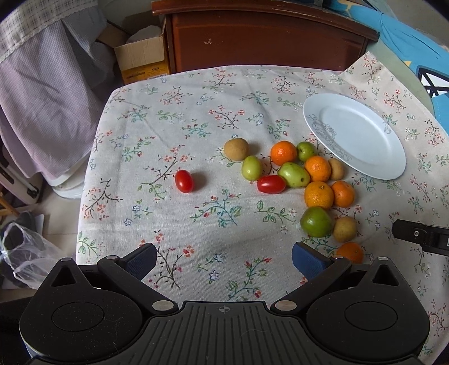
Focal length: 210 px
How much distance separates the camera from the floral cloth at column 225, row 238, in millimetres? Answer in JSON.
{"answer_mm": 199}

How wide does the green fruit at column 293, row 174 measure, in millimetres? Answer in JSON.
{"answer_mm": 35}

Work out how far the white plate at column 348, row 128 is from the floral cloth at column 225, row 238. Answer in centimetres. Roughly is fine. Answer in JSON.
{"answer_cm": 28}

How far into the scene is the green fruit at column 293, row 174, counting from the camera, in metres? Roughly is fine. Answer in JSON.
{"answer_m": 0.22}

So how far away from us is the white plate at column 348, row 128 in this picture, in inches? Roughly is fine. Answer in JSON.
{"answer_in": 12}

